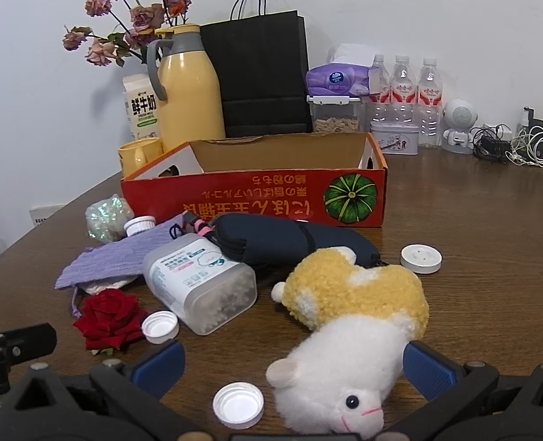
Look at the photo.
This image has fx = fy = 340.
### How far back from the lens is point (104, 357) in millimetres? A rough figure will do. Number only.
225

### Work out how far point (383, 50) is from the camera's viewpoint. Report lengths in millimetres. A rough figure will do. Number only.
708

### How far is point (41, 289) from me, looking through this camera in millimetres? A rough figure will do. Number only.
327

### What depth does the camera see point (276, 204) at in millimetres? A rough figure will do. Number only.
381

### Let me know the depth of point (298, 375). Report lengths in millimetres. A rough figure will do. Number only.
151

